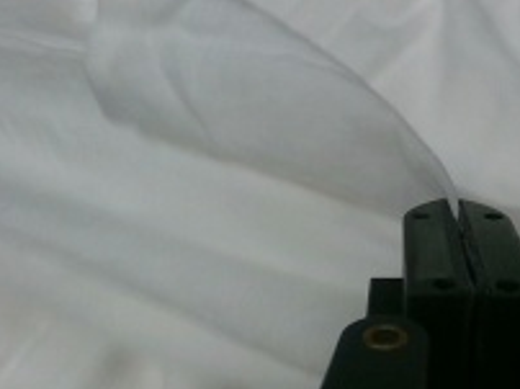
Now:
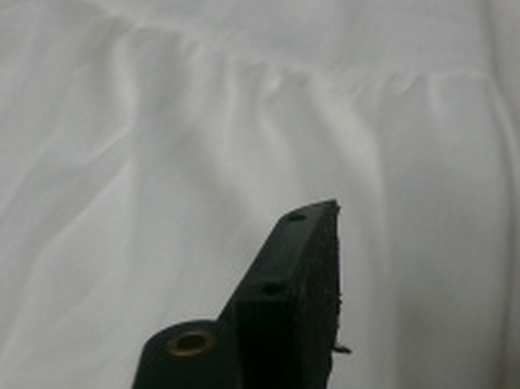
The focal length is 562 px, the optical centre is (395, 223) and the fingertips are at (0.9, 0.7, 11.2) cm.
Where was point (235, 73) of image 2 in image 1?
out of view
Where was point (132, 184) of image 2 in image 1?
[433, 49]
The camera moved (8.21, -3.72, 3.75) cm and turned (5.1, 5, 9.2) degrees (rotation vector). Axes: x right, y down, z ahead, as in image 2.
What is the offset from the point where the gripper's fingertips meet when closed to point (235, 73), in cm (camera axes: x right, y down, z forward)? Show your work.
In image 1: out of view, so can't triangulate
Estimated depth ≈ 23.0 cm
Right of the camera = (x - centre x) · depth / focal length = (235 - 395) · 23.0 / 562 = -6.5 cm
Down from the camera = (y - centre y) · depth / focal length = (73 - 223) · 23.0 / 562 = -6.1 cm
From the fingertips = (right, down, depth) - fingertips = (-6.5, -6.1, 23.0) - (0.9, 0.7, 11.2) = (-7.4, -6.8, 11.8) cm
Would closing now pinch that exact spot? no
